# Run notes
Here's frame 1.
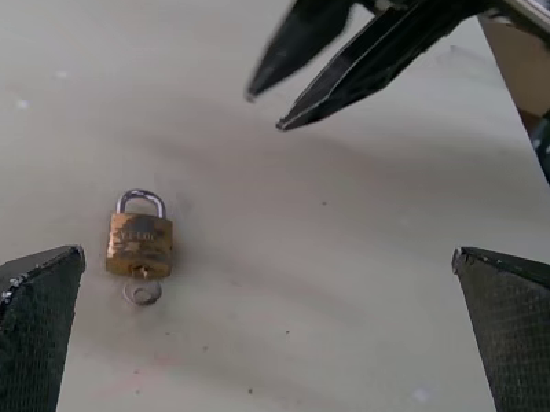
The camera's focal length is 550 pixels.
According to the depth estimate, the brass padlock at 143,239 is 19 centimeters from the camera.
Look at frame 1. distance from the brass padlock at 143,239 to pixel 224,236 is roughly 4 centimeters
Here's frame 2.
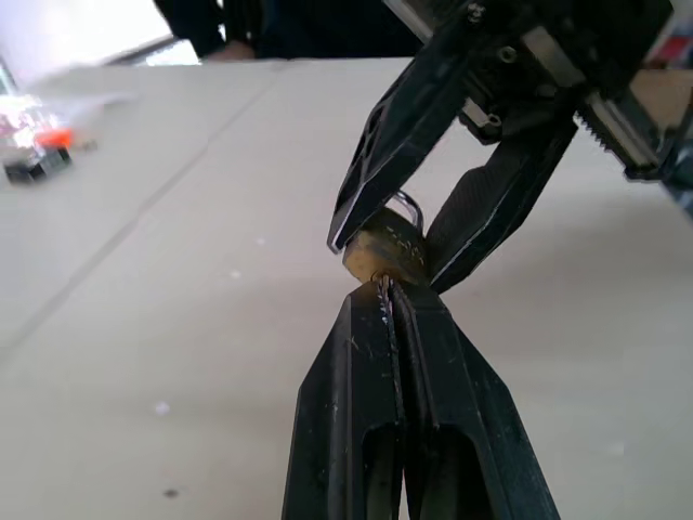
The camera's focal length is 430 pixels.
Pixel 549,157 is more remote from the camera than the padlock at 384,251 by 2 centimeters.
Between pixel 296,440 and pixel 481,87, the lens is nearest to pixel 296,440.
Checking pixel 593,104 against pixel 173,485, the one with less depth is pixel 593,104.
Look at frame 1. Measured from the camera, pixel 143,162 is 24 centimeters away.
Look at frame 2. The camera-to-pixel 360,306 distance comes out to 8 centimeters.
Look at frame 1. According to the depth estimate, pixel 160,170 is 24 centimeters from the camera.
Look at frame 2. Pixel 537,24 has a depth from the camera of 11 centimeters.
